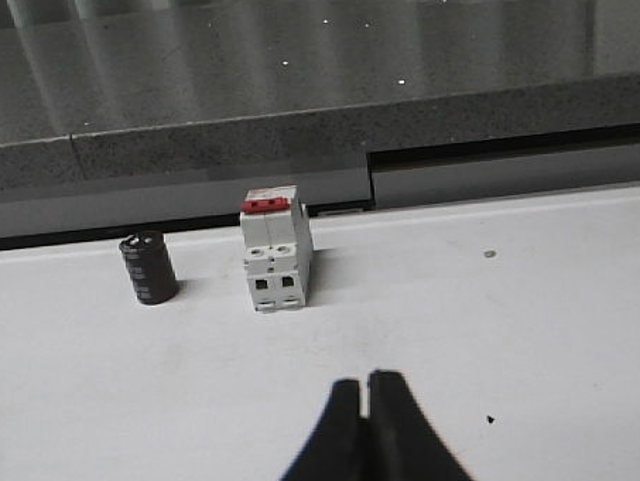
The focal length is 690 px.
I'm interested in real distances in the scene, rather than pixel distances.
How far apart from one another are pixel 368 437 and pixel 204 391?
0.333 metres

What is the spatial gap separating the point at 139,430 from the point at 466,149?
1.093 ft

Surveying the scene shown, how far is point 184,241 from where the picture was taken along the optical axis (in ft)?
1.914

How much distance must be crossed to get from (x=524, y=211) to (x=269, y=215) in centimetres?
21.1

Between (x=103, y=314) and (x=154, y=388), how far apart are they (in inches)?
4.07

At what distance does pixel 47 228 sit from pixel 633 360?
0.481 meters

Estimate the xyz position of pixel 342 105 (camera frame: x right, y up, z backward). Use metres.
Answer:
(0.017, 0.104, -0.534)

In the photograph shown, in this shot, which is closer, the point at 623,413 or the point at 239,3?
the point at 623,413

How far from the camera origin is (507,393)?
36.6cm

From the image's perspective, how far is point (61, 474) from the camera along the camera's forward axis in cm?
37.1

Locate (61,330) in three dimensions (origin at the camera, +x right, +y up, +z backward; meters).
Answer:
(-0.177, -0.062, -0.494)

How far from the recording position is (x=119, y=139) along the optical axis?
1.826 ft

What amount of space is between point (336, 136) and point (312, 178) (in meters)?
0.047

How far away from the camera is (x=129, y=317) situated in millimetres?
493

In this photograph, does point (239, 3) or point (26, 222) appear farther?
point (239, 3)

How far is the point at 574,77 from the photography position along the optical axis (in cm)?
51.0

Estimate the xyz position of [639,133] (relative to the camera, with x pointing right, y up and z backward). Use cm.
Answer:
(25.6, 8.6, -54.7)

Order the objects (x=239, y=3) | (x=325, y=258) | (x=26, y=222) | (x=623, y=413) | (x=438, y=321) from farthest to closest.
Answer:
(x=239, y=3) → (x=26, y=222) → (x=325, y=258) → (x=438, y=321) → (x=623, y=413)

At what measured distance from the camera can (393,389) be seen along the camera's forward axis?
4.19 inches

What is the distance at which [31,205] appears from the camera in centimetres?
60.8

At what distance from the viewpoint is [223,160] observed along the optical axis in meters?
0.560

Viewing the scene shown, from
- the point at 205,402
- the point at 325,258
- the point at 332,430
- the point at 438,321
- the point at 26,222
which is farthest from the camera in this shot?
the point at 26,222

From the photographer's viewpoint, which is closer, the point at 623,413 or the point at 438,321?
the point at 623,413
